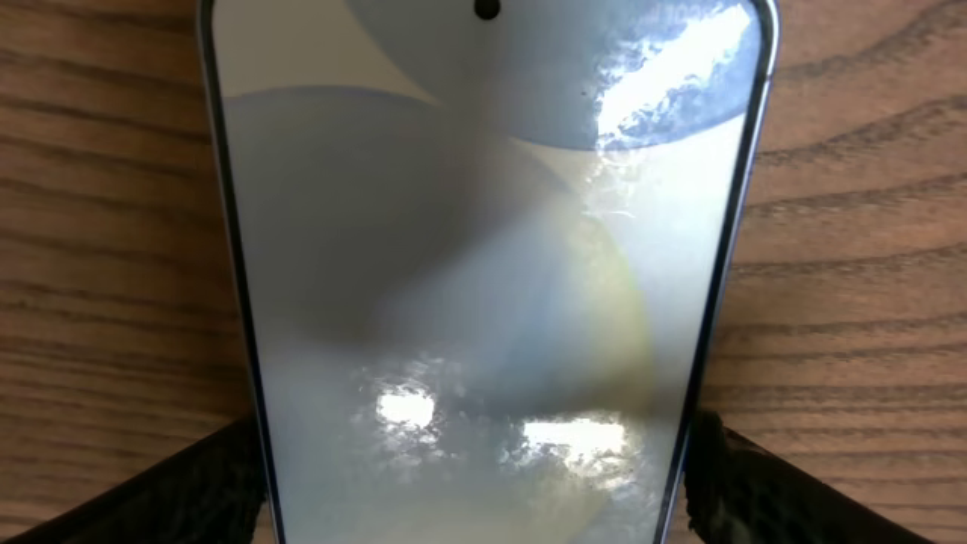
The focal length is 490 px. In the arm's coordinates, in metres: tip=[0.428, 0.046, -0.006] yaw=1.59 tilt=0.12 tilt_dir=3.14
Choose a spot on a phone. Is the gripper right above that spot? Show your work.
Phone: at (485, 150)
Going straight down, the gripper lands at: (479, 446)
Error right in the picture: about 0.001 m
Error up in the picture: about 0.057 m
Picture right, in the arm's axes = (cos(yaw), sin(yaw)) = (cos(1.59), sin(1.59)) = (-0.019, 1.000)
Picture up, in the arm's axes = (-sin(yaw), cos(yaw)) = (-1.000, -0.019)
Move = error right * picture right + error up * picture up = 0.001 * (-0.019, 1.000) + 0.057 * (-1.000, -0.019) = (-0.057, 0.000) m
New position = tip + move = (0.428, 0.046) + (-0.057, 0.000) = (0.371, 0.046) m
Distance to move = sqrt((-0.057)^2 + 0.000^2) = 0.057 m
Lined up (within 0.02 m)? 0.057 >= 0.02, so no
